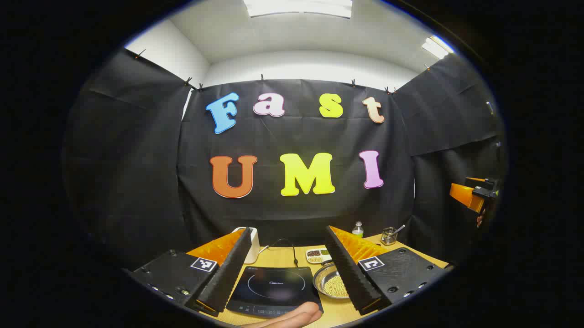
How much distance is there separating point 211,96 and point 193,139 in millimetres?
405

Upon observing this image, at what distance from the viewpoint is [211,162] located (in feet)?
2.720

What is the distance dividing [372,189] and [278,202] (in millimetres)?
613

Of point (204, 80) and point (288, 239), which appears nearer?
point (288, 239)

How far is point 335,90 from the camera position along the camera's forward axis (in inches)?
36.60

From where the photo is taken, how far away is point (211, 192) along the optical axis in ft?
2.671

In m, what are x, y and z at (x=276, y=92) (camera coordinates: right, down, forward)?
(-0.103, -0.605, 0.919)

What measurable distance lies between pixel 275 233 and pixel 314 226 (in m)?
0.248

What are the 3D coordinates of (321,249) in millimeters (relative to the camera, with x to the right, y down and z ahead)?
(156, 477, 618)

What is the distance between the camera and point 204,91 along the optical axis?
0.889m

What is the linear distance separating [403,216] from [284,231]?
0.829 metres

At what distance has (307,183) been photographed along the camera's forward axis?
854mm

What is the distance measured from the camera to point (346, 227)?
818mm

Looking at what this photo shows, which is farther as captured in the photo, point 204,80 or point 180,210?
point 204,80

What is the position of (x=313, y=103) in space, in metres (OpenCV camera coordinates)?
(0.157, -0.501, 0.922)

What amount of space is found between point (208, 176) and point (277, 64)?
1275 millimetres

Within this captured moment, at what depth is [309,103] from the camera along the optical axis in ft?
3.024

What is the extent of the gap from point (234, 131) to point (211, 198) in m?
0.514

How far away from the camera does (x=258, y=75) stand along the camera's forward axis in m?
1.036

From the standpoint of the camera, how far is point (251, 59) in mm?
1121
